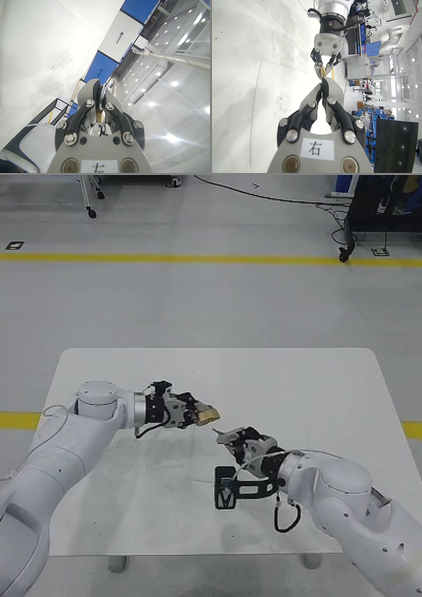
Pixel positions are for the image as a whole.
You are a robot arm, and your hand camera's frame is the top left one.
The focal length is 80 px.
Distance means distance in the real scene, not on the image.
1. How much is the distance from the point at (x=39, y=44) to the point at (x=75, y=95)? Reply in plain English.
I get 4.70 m.
2. I need the depth offset of the point at (x=133, y=79) relative to the point at (x=126, y=17), please. Reply in plain English.
Depth difference is 7.12 m.
3. How far are the point at (x=175, y=124) and the point at (x=126, y=17) from each other? Reply in plain English.
That's roughly 7.30 m.
4. How far apart are the point at (x=23, y=35) and the point at (x=133, y=79) in real space, point to point? Reply in plain English.
Approximately 10.21 m.
5. Which object has the greater depth, the point at (x=175, y=124) or the point at (x=23, y=35)? Reply in plain English.
the point at (x=175, y=124)
6. How far from the camera would you say the point at (x=163, y=162) is? Reply in plain English.
About 5.00 m from the camera.
7. What's the z-distance of the point at (x=39, y=44) from the camera? Reply in plain English.
Depth: 0.13 m.
